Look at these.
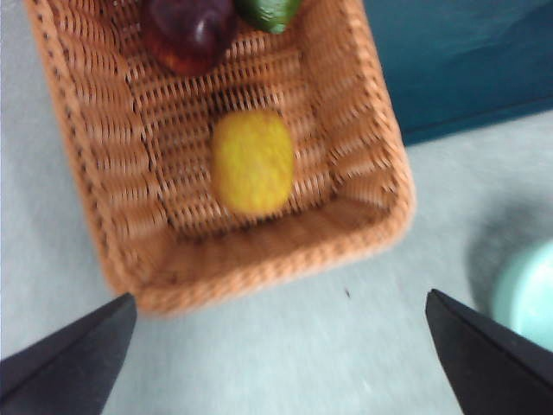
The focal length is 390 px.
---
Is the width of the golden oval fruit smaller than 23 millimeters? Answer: no
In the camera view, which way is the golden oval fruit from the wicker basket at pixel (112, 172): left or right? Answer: right
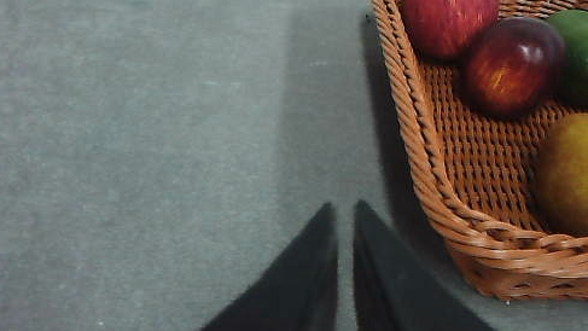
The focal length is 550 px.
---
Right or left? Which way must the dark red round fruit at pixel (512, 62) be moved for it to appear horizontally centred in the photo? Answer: left
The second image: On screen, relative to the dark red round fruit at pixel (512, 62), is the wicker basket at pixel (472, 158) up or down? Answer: down
